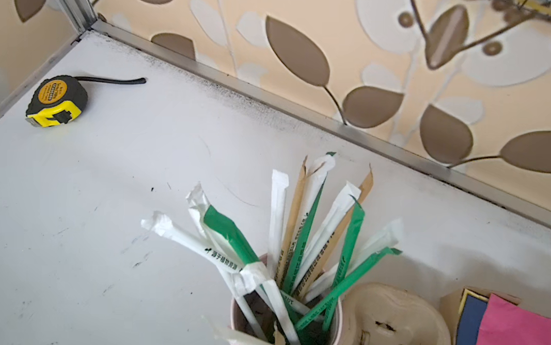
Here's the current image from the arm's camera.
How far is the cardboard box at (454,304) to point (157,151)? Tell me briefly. Just about 0.420 metres.
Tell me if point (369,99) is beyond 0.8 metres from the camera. No.
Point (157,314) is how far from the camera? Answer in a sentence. The depth is 0.405 metres.
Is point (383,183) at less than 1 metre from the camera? Yes.
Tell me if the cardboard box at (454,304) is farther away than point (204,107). No.
